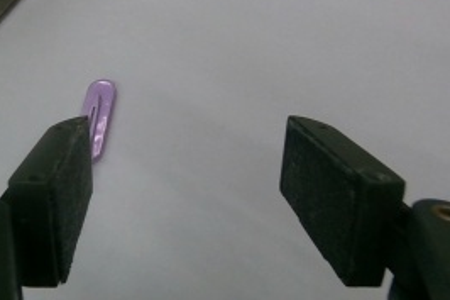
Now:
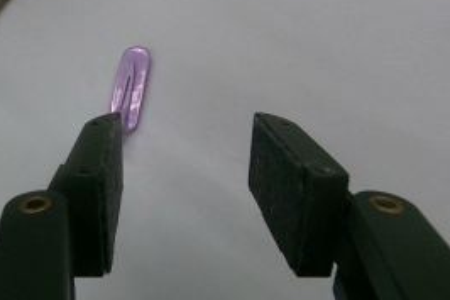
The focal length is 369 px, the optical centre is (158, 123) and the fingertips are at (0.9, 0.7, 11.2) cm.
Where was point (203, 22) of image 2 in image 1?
[167, 56]
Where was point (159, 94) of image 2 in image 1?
[125, 123]
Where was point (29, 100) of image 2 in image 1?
out of view
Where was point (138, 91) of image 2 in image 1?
[103, 122]
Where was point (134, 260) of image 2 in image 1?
[98, 292]
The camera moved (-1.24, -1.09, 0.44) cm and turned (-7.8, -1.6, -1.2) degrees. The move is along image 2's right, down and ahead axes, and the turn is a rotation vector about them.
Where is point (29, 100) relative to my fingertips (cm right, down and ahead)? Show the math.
In image 1: out of view, so can't triangulate
Depth by eye ≈ 18.9 cm
Right of the camera = (x − centre x) × depth ÷ focal length = (29 − 158) × 18.9 ÷ 369 = -6.6 cm
Down from the camera = (y − centre y) × depth ÷ focal length = (100 − 123) × 18.9 ÷ 369 = -1.2 cm
From the fingertips = (right, down, depth) − fingertips = (-6.6, -1.2, 18.9) − (0.9, 0.7, 11.2) = (-7.5, -1.9, 7.7) cm
If I closed now, would that point be between the fingertips? no
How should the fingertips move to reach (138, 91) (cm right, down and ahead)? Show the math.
In image 1: (103, 122)
Lens distortion: small
Without the rotation = (103, 122) rotated by (7.8, 1.6, 1.2) degrees = (114, 70)
Shift in x = 114 − 138 = -24 px
Pixels from centre = 114 − 158 = -44 px
Depth = (focal length × move right − pixels from centre × move ahead) ÷ shift = (369 × (-1.24) − (-44) × 0.44) ÷ (-24) = (-457.56 − (-19.36)) ÷ (-24) = -438.2 ÷ (-24) = 18.3 cm
Right of the camera = (x − centre x) × depth ÷ focal length = (138 − 158) × 18.3 ÷ 369 = -1.0 cm
Down from the camera = (y − centre y) × depth ÷ focal length = (91 − 123) × 18.3 ÷ 369 = -1.6 cm
From the fingertips = (right, down, depth) − fingertips = (-1.0, -1.6, 18.3) − (0.9, 0.7, 11.2) = (-1.9, -2.3, 7.1) cm
If I closed now, would that point be between the fingertips? no
